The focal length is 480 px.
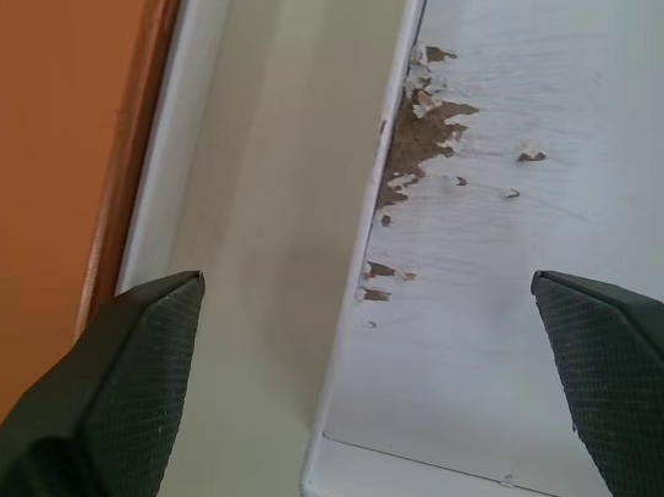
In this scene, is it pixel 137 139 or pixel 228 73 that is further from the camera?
pixel 228 73

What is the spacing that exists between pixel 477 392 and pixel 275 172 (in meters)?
0.077

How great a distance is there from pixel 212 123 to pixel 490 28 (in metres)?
0.075

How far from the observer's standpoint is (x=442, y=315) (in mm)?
124

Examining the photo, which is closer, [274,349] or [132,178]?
[132,178]

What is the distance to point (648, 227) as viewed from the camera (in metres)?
0.122

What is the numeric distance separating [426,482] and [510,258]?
0.061 meters

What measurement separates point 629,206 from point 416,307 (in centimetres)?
6.0

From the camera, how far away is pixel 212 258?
0.125m

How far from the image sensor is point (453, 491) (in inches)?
4.73

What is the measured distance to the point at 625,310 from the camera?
0.075 meters

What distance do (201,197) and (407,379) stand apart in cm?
7.1

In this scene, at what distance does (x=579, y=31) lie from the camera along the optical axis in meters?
0.120

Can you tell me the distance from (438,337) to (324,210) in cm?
4.4

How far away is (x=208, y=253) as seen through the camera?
12.5cm

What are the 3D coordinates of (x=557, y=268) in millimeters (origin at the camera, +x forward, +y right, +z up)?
(123, 57, -5)

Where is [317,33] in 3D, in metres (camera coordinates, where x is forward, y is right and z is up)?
(0.124, -0.004, 0.056)

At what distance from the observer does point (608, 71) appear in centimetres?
12.0

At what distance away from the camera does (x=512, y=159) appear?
12.2 centimetres

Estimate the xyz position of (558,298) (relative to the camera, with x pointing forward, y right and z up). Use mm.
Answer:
(95, 44, -10)
